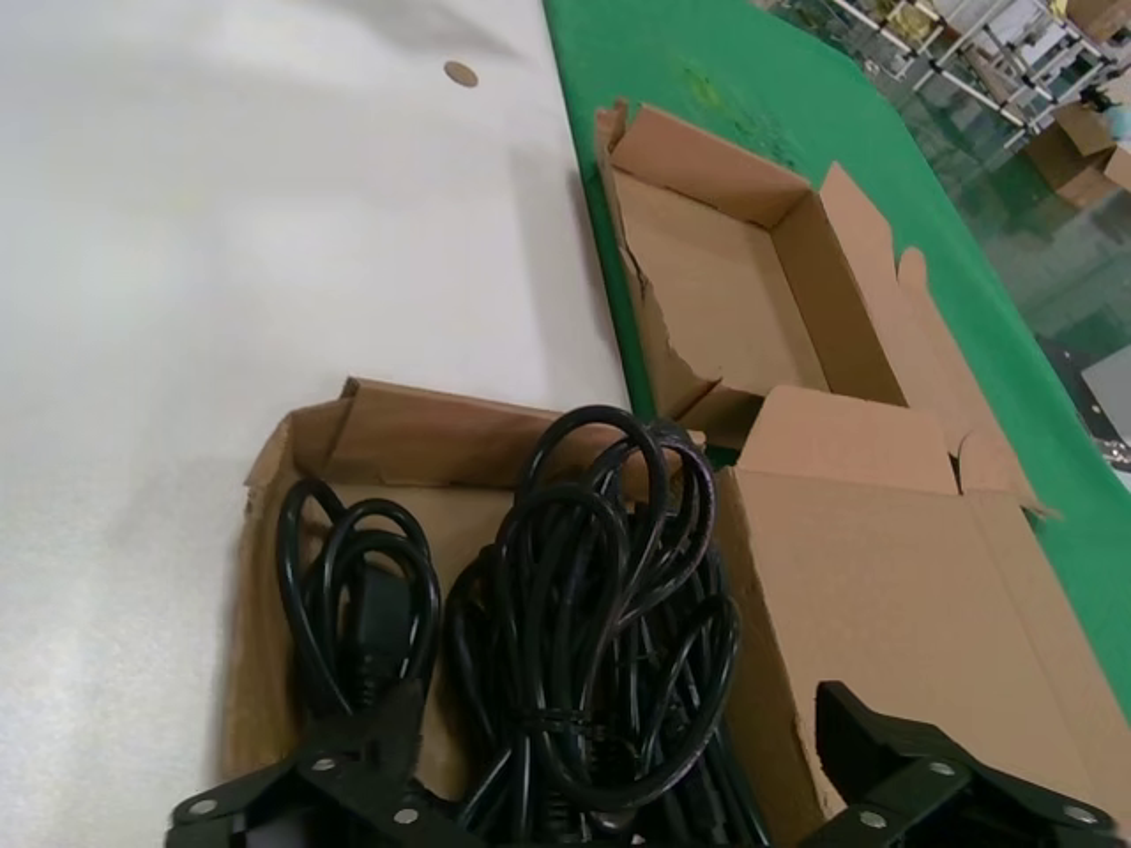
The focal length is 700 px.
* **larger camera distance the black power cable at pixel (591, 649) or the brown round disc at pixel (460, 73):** the brown round disc
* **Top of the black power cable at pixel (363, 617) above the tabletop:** 4.4 cm
